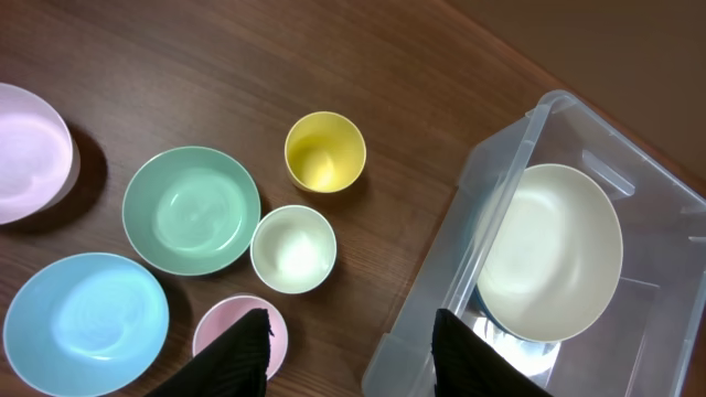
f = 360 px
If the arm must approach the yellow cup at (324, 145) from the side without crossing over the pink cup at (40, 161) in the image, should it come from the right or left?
right
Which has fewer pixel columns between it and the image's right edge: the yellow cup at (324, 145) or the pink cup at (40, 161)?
the yellow cup
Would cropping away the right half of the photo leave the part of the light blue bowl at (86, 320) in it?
yes
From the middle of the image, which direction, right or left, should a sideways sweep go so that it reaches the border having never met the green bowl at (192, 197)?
right
